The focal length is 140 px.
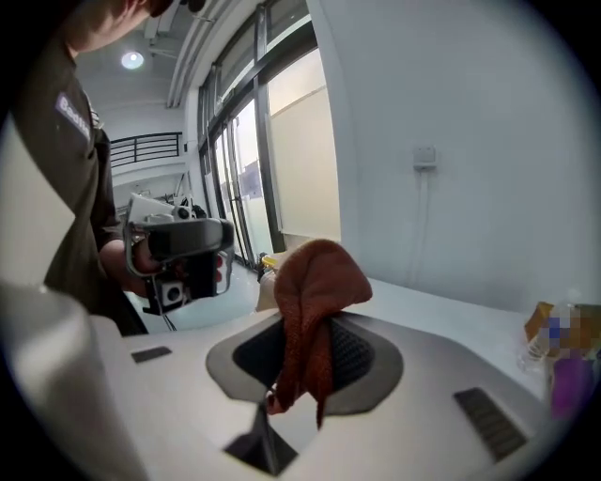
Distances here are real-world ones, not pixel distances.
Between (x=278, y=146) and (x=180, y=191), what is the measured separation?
13.272 ft

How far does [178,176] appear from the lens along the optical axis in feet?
10.165

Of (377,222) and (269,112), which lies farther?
(269,112)

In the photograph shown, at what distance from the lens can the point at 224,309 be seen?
1502mm

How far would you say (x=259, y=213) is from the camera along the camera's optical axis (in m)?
1.684

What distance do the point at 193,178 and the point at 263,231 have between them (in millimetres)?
2818

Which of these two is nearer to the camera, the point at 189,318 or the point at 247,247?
the point at 189,318

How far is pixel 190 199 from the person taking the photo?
2646mm

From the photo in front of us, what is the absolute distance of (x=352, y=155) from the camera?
54.0 cm

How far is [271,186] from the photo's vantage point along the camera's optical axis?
139.5 cm

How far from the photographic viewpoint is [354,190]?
23.03 inches

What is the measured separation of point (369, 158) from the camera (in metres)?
0.509

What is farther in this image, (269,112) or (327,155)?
(269,112)

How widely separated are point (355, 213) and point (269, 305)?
64.6 centimetres

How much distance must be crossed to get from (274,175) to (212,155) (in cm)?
191.5

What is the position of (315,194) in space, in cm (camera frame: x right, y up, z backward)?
(9.4, 36.4, -112.0)

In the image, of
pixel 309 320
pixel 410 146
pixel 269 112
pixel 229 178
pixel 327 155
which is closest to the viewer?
pixel 309 320

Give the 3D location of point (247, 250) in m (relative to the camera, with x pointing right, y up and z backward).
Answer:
(-0.885, -0.170, -2.148)

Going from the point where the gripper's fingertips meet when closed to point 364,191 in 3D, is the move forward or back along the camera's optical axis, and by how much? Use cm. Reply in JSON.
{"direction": "forward", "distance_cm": 45.8}

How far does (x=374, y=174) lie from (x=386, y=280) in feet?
1.580

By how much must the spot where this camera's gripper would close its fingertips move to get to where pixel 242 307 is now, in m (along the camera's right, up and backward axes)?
(-0.724, -0.768, -1.429)

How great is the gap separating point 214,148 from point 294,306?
10.465ft

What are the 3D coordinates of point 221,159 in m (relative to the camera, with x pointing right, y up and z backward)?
(-1.413, 1.382, -2.041)

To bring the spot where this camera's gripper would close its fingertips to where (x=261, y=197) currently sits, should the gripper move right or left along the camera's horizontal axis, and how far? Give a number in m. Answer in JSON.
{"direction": "left", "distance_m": 0.476}

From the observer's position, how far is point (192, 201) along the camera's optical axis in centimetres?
267.1

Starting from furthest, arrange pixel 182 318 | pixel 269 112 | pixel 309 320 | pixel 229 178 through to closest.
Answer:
pixel 229 178 > pixel 182 318 > pixel 269 112 > pixel 309 320

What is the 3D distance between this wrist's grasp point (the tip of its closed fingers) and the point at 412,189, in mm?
593
